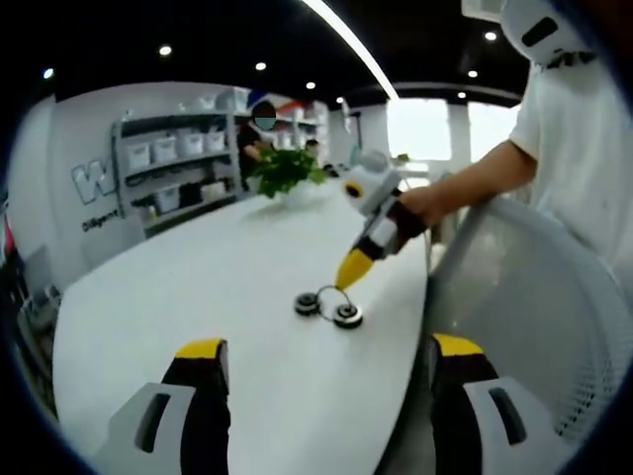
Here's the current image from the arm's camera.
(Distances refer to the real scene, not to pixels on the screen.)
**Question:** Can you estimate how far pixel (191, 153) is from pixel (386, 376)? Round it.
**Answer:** About 2.4 metres

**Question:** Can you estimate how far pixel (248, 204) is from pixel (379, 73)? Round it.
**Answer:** About 3.4 metres

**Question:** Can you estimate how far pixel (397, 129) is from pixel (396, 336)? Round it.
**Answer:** About 5.5 metres

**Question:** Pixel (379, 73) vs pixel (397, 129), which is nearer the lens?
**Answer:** Pixel (379, 73)

